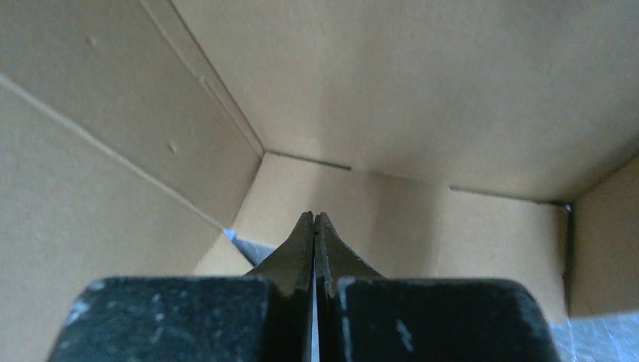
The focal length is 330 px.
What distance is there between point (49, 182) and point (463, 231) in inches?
7.44

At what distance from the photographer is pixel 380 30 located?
0.376 feet

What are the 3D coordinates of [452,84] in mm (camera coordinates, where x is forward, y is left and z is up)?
(126, -52, 38)

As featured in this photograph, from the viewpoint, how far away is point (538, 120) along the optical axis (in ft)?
0.422

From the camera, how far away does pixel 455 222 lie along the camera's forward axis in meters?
0.186

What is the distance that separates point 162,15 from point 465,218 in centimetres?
17.9

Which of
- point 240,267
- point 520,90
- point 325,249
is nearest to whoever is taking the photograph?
point 325,249

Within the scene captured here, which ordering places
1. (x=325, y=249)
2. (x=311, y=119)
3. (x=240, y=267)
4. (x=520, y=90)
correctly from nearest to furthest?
(x=325, y=249) < (x=520, y=90) < (x=311, y=119) < (x=240, y=267)

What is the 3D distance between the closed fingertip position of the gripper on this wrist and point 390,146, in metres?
0.061

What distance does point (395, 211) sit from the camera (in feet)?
0.644

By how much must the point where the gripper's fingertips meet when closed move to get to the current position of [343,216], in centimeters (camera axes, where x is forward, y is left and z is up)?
(5.3, -1.8, -0.5)

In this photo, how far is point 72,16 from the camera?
0.099 m

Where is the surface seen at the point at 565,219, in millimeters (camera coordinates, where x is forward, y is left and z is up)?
(174, -134, -20)

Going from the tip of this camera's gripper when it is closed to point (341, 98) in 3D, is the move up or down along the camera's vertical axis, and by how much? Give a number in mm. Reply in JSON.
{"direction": "up", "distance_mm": 56}

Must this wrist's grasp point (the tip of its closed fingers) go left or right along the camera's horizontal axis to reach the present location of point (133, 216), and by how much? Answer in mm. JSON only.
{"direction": "left", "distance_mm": 77}

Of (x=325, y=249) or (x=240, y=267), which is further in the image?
(x=240, y=267)

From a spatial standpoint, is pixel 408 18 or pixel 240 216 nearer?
pixel 408 18

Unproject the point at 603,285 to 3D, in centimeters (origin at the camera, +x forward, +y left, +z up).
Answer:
(13.9, -12.3, -4.5)

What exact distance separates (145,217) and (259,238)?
0.254 ft

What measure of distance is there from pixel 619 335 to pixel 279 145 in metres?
0.203

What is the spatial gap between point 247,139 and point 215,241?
0.219ft

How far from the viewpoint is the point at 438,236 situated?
0.608 ft

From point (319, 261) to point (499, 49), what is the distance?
0.298 ft

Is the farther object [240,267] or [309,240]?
[240,267]

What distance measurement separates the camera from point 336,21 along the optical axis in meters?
0.116

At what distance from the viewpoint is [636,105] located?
0.110 metres

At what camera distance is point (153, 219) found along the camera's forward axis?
150 mm
